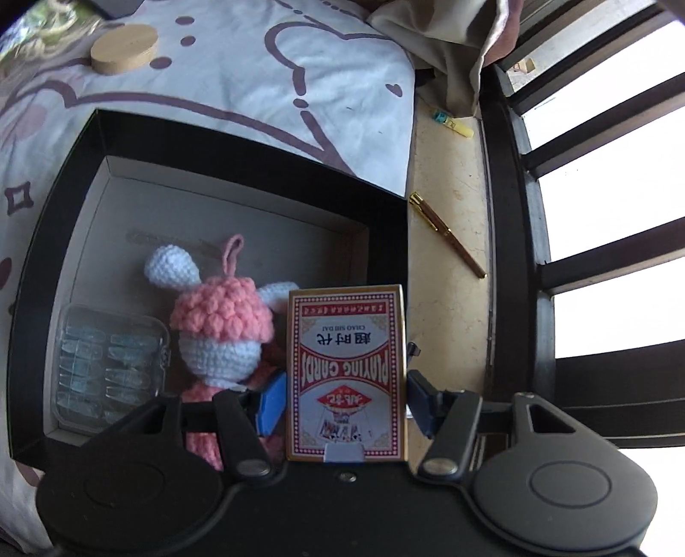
how far away is the surface at [541, 68] from the camera in this shot
36.0 cm

Depth-wise, the surface at [174, 500] or the surface at [254, 339]: which comes first?
the surface at [174, 500]

I'd like the distance from the camera to the surface at [446, 500].
4.6 cm

What's the z-distance of the surface at [117, 376] from the camera?
13.5 cm

Please tell me the depth of the surface at [463, 83] as seen from the camera.
37.1 cm

At what distance from the camera does the surface at [206, 53] appear?
20.5 cm

How far is it from the surface at [174, 500] over to the surface at [117, 376]?
13.3 cm

